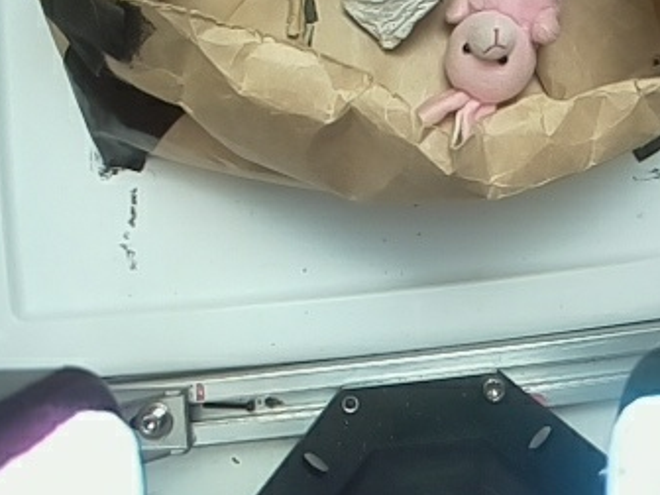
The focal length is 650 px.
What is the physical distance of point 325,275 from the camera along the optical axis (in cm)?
28.0

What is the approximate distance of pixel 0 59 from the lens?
0.283 m

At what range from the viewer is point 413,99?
0.280 m

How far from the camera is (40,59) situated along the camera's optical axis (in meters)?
0.282

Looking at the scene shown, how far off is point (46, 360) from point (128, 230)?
0.066m

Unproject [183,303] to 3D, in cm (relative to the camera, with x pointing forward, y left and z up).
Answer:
(28.2, 6.3, -2.4)

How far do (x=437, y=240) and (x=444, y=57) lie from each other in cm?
7.8

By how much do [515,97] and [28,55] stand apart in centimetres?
21.7

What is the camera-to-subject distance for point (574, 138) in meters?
0.183

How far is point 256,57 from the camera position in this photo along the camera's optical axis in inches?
7.02

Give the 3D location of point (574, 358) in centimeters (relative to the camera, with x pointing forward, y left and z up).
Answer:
(27.7, -10.4, -4.8)

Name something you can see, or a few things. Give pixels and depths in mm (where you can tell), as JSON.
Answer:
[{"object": "brown paper nest", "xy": [268, 101]}, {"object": "pink bunny", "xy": [501, 28], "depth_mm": 250}]

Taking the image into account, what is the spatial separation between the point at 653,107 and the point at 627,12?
0.391ft

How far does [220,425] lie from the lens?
282 millimetres

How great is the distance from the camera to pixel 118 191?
0.283 meters
